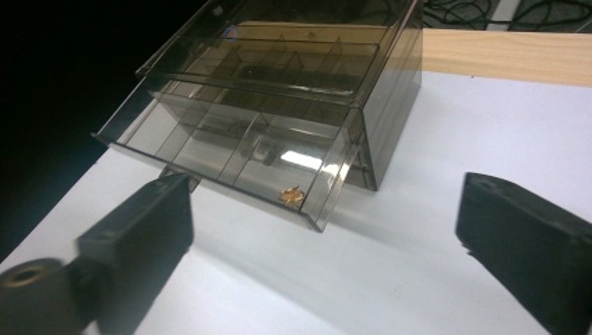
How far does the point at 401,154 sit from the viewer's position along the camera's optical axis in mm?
271

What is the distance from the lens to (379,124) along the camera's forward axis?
214 mm

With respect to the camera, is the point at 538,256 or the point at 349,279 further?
the point at 349,279

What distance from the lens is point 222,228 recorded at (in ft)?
0.95

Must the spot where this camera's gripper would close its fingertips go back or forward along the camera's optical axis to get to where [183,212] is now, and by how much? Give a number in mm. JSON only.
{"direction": "back", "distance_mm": 27}

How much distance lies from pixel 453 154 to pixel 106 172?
40.1 centimetres

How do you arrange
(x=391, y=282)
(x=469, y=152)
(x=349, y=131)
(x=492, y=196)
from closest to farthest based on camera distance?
(x=492, y=196)
(x=349, y=131)
(x=391, y=282)
(x=469, y=152)

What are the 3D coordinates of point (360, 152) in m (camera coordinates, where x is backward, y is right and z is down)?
(-0.213, 0.046, -0.010)

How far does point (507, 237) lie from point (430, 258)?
162 mm

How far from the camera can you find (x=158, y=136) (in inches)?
12.55

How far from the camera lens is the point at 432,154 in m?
0.26

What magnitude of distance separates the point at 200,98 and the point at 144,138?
0.277 ft

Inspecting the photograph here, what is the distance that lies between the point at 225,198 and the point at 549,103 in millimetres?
301

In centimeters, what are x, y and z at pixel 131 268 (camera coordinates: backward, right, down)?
(-6.6, -3.6, 2.2)

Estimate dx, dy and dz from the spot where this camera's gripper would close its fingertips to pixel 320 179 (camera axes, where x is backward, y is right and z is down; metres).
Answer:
(-0.058, 0.005, 0.000)

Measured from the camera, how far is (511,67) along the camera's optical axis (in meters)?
0.29

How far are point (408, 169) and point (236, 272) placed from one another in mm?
172

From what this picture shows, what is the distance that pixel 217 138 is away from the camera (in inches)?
14.05

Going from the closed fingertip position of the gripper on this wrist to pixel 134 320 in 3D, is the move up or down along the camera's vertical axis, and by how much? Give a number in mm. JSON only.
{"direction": "down", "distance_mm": 27}

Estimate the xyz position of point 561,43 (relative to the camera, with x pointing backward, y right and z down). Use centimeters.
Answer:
(-28.8, 25.4, -11.8)

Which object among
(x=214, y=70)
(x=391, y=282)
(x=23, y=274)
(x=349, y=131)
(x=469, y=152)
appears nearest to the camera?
(x=23, y=274)

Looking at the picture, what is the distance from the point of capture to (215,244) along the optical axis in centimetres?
28.2

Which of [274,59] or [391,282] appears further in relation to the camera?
[274,59]

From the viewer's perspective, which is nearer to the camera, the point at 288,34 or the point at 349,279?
the point at 349,279

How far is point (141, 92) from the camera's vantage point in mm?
298

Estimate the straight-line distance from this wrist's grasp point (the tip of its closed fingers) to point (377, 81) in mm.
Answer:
105

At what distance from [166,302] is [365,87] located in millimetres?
242
